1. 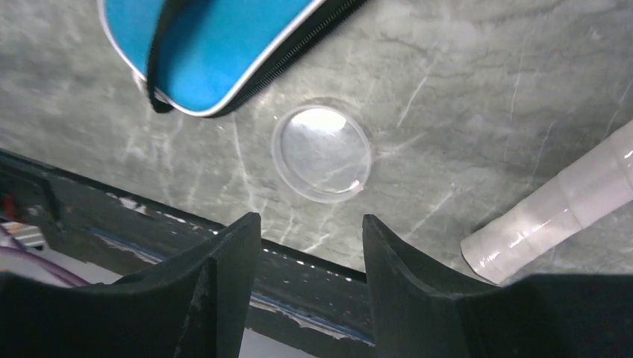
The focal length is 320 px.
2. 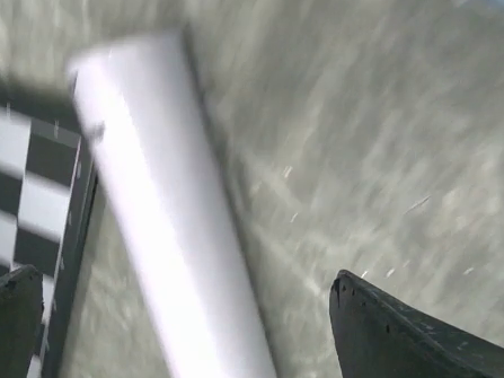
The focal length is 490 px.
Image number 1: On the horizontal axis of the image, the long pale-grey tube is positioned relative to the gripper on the right.
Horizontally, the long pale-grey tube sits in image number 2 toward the left.
